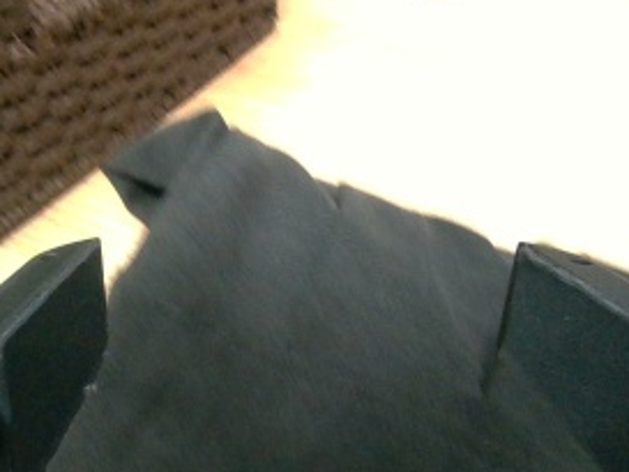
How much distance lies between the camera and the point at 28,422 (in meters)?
0.065

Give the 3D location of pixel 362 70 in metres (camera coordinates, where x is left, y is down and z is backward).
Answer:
(-0.027, -0.097, -0.300)

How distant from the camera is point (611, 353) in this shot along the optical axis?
7.6 cm

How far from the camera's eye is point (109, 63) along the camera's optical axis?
21.0 centimetres

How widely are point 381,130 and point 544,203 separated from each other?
0.272 ft

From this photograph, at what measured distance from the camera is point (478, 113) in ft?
0.903

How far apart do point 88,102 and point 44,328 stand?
16.6cm

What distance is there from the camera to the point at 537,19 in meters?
0.351

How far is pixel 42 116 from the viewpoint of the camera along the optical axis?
190 millimetres

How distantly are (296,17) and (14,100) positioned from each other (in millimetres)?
215

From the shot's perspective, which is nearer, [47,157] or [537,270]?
[537,270]

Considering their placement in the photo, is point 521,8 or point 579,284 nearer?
point 579,284

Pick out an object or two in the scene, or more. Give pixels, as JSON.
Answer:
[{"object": "cloth", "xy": [307, 351]}]

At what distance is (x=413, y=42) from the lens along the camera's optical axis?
324mm

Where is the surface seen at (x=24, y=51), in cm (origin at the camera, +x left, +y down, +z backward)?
(10.7, -6.8, -17.3)

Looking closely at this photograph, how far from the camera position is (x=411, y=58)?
31.1 centimetres

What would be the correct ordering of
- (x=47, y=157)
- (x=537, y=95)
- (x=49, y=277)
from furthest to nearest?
1. (x=537, y=95)
2. (x=47, y=157)
3. (x=49, y=277)

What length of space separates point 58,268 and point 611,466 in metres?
0.089
